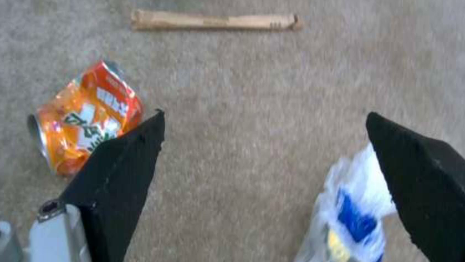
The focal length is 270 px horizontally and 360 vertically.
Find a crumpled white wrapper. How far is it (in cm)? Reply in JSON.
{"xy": [342, 237], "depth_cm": 23.9}
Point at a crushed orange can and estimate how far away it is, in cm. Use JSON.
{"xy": [85, 115], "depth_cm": 29.5}
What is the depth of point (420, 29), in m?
0.512
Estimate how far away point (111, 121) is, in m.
0.292
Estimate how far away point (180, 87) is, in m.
0.369
